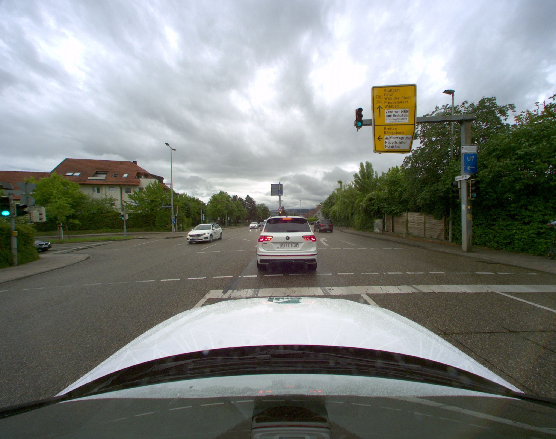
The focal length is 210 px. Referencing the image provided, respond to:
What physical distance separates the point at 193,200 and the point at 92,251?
54.8 metres

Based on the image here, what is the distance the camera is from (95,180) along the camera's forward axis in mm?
38702

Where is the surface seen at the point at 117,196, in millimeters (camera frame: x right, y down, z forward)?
(-31034, -4121, 39297)

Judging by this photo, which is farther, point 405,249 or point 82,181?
point 82,181

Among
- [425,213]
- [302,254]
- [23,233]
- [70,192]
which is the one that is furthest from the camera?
[70,192]

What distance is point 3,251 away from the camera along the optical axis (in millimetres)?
8455

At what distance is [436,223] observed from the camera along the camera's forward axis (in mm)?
13817

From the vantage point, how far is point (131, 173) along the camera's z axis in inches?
1648

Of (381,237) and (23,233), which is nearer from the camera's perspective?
(23,233)

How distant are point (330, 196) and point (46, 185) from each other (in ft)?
164

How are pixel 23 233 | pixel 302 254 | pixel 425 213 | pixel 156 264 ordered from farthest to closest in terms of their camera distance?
pixel 425 213, pixel 23 233, pixel 156 264, pixel 302 254

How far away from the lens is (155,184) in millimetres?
36091

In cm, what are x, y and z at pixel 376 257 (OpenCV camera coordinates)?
(383, 156, 839)

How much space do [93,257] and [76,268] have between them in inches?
141

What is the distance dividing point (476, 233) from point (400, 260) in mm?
6248

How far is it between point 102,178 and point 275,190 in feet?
107

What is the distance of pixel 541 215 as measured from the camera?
8193mm

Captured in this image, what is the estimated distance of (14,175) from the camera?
3878 cm

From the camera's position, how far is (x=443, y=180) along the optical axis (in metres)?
11.9

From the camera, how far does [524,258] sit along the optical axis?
24.9ft

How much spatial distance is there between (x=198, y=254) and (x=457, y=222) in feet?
46.4

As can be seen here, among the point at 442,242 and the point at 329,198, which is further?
the point at 329,198

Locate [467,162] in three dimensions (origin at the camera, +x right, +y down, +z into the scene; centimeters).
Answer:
(850, -255, 955)
